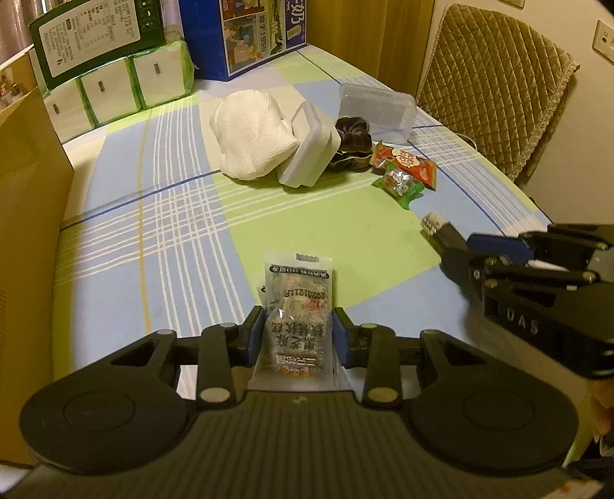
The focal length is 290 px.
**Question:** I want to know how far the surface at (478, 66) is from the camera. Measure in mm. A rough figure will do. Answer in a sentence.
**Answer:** From where the picture was taken, the surface at (478, 66) is about 551 millimeters away.

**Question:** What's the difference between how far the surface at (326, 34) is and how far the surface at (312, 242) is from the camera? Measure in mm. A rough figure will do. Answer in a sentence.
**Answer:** The extra depth of the surface at (326, 34) over the surface at (312, 242) is 380 millimeters.

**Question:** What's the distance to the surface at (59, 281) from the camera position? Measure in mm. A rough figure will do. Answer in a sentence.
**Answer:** The distance from the camera to the surface at (59, 281) is 185 millimeters.

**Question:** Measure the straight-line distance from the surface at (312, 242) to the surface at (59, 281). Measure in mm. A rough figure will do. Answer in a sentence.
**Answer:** Measured point to point, the surface at (312, 242) and the surface at (59, 281) are 228 millimeters apart.

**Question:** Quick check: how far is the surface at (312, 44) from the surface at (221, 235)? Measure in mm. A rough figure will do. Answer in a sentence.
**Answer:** The distance from the surface at (312, 44) to the surface at (221, 235) is 642 millimeters.

